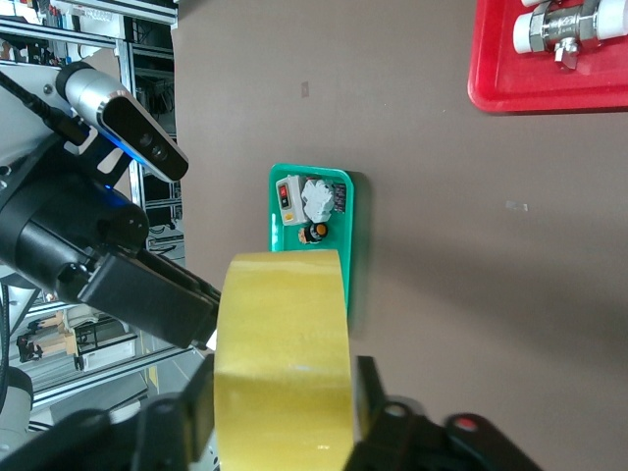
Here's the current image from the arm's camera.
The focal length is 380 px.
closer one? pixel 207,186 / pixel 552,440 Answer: Pixel 552,440.
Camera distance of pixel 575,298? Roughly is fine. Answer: Approximately 46 centimeters.
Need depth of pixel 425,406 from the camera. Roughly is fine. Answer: Approximately 66 centimeters.
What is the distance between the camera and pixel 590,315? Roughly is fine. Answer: Approximately 45 centimeters.
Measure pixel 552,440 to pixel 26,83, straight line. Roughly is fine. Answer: Approximately 66 centimeters.
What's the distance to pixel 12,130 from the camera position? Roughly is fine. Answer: Approximately 20 centimeters.
